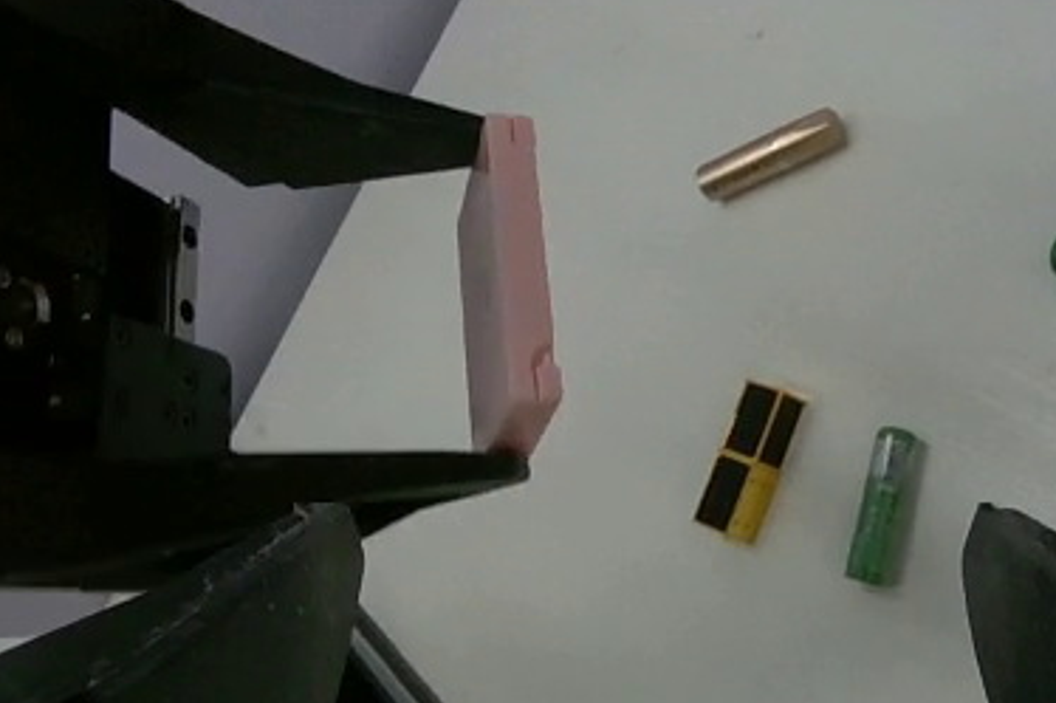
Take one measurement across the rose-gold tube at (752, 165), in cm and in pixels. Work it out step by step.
Actual size ≈ 8.4 cm
Edge pixels: (699, 191), (842, 123)
Size in the image = √((842 - 699)² + (191 - 123)²) = 158 px
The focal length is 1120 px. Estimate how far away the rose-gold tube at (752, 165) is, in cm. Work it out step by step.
Depth = focal length × actual size / size in the image = 1120 × 8.4 / 158 = 59.5 cm
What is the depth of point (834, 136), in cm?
55.2
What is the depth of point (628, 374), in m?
0.606
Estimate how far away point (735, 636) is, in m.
0.520
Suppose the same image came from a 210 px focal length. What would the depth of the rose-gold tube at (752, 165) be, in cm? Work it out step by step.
Depth = focal length × actual size / size in the image = 210 × 8.4 / 158 = 11.2 cm
